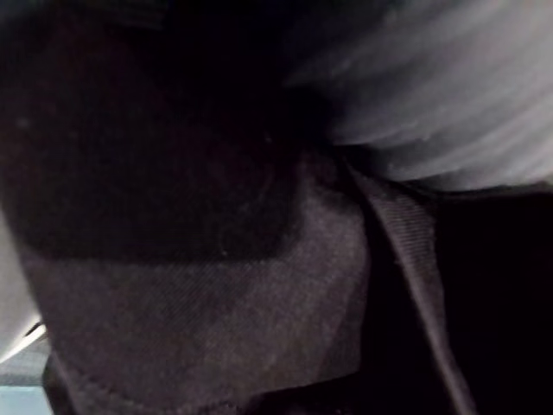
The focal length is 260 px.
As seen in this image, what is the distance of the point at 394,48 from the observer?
4.3cm

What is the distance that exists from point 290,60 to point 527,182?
61mm

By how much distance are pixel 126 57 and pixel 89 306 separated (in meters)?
0.047

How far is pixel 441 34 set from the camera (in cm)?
4.0

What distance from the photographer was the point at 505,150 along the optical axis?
0.054 metres

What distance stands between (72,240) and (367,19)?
6.2cm

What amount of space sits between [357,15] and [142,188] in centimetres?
4.8

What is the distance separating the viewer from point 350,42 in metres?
0.044

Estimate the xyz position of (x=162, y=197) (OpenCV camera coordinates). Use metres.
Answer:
(-0.024, -0.003, 0.052)

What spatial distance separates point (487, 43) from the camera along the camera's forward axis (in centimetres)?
4.0

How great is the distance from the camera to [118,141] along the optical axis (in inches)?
2.02

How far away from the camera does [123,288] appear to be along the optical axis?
0.049m

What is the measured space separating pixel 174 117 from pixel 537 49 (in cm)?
6.6

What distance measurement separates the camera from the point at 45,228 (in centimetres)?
4.6

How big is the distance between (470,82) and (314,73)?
0.027 meters

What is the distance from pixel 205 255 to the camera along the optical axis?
0.054 meters

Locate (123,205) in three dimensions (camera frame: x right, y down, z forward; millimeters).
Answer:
(-31, -2, 50)

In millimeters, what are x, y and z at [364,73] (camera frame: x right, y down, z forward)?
(15, -25, 47)
